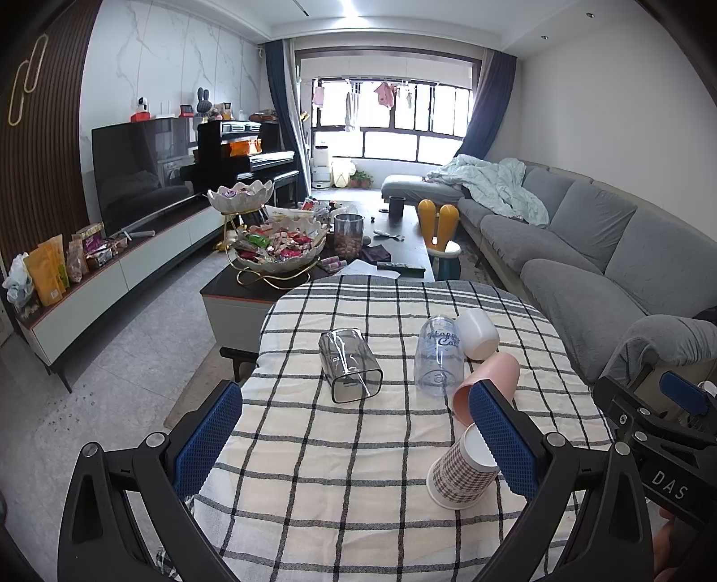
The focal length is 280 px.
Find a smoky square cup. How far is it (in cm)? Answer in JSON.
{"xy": [350, 365], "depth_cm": 34.3}
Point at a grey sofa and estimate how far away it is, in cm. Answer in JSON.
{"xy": [582, 250], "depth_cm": 127.1}
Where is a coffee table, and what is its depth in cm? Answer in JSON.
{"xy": [403, 250], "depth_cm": 105.8}
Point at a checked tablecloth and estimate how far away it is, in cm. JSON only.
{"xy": [340, 452], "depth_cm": 29.4}
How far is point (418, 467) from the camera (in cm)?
27.8
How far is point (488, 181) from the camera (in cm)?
218.6
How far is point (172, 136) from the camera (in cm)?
154.2
